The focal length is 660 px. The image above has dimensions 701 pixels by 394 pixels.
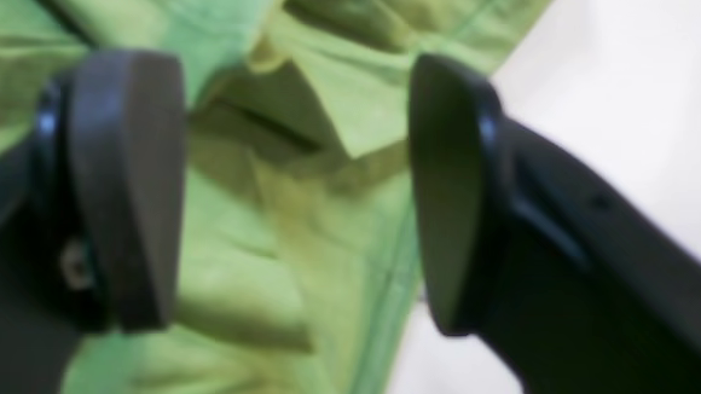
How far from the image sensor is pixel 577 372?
3.07 inches

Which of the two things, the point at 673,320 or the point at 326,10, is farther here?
the point at 326,10

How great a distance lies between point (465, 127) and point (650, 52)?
182mm

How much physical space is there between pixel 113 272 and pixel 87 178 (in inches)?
0.54

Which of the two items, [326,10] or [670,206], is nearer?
[326,10]

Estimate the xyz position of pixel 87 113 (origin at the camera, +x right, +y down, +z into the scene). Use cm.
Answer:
(-3.2, -1.0, 7.8)

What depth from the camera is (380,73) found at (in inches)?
7.73

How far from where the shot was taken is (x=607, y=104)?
0.24 m

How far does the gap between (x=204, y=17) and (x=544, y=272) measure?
11.4 centimetres

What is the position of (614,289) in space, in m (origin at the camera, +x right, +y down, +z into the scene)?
(0.026, 0.009, 0.070)

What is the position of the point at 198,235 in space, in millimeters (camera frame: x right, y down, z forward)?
(-43, 10, 183)

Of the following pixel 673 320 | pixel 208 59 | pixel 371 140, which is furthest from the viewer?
pixel 371 140

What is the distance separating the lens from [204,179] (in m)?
0.18

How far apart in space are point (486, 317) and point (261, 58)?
86 millimetres

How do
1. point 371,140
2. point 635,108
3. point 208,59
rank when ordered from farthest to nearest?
1. point 635,108
2. point 371,140
3. point 208,59

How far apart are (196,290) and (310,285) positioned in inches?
1.38

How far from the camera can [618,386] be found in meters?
0.07

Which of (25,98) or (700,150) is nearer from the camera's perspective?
(25,98)

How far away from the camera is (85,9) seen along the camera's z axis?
0.532ft

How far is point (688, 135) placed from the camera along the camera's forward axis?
0.819 ft

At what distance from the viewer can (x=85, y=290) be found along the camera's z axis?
9.1 centimetres

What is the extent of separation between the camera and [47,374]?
8.7 centimetres
